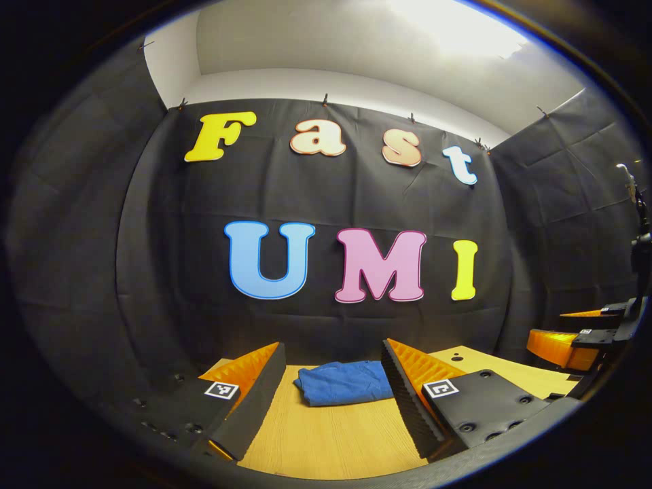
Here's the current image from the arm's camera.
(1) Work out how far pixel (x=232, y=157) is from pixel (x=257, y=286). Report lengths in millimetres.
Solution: Around 531 millimetres.
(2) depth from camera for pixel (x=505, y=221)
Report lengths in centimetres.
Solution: Approximately 84.0 centimetres.
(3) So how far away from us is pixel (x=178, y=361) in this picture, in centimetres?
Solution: About 56.6 centimetres.
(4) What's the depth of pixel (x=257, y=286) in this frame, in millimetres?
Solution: Depth: 663 millimetres.
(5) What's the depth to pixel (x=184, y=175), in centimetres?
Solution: The camera is 66.1 centimetres from pixel (x=184, y=175).
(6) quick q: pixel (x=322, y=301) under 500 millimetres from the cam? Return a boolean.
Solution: false
